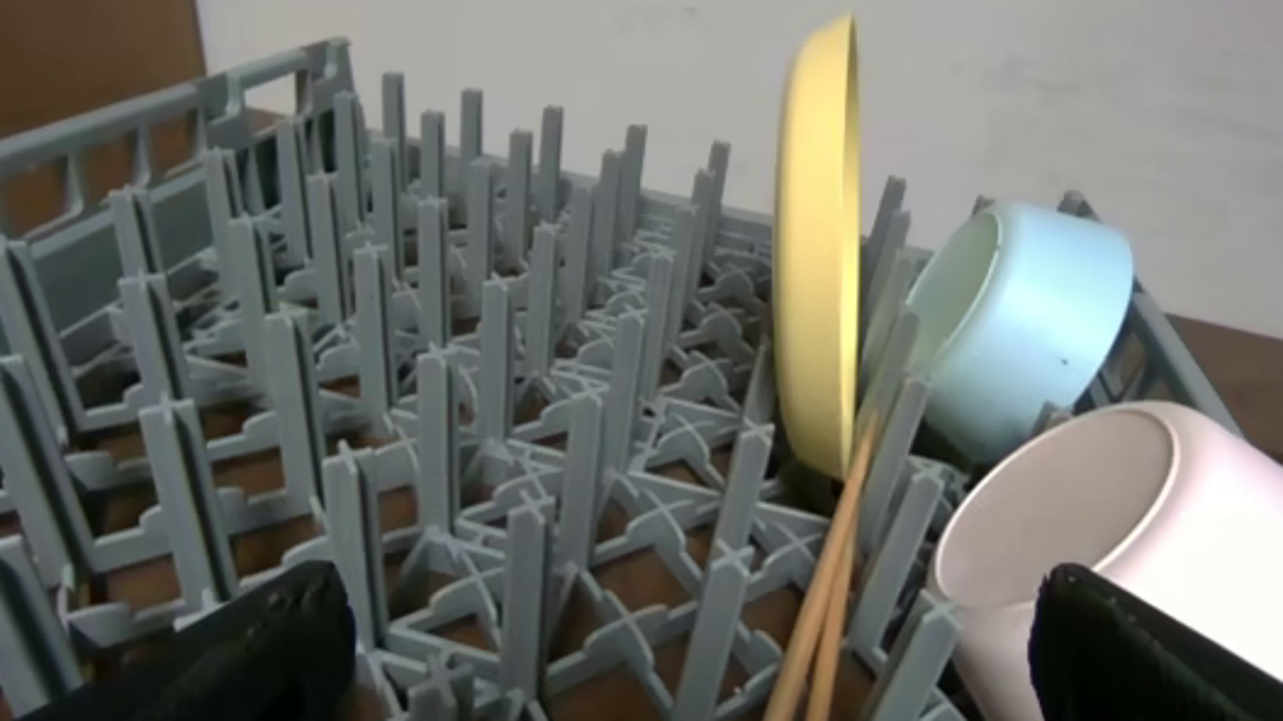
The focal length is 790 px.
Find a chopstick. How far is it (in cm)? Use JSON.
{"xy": [836, 556], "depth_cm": 27.1}
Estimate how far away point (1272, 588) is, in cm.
18.3
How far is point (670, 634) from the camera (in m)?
0.277
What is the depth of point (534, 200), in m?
0.512
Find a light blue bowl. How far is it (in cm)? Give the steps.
Position in the image: (1021, 295)
Edge pixels: (937, 429), (1077, 219)
Apparent size = √((1077 − 937)² + (429 − 219)²) = 252 px
Physical size ≈ 10.4 cm
Distance from the camera = focal length × physical size / apparent size = 790 × 10.4 / 252 = 32.6 cm
